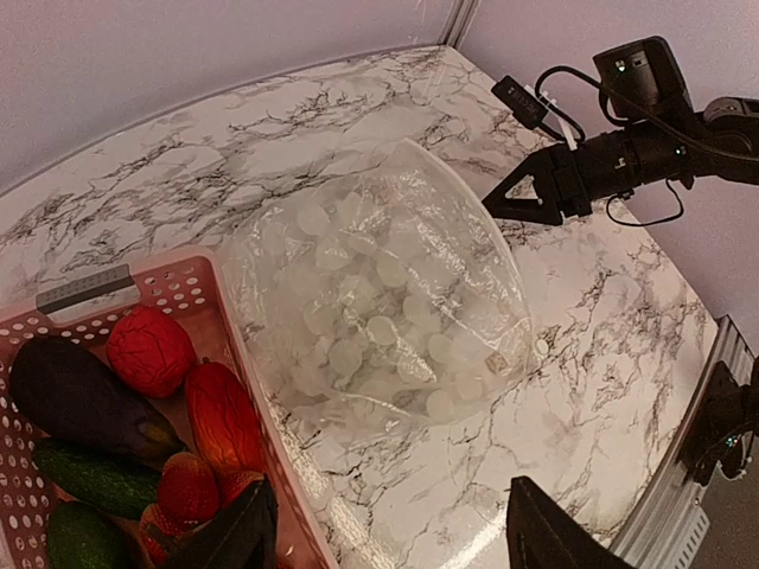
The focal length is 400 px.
[INFO] the round red tomato sideways correction (inches; count right as positive): -6.6
[INFO] sideways alignment to the basket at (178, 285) (inches; count right as positive): -6.2
[INFO] the dark purple eggplant offset left or right of the jaws (inches; use signs: + is right): -8.5
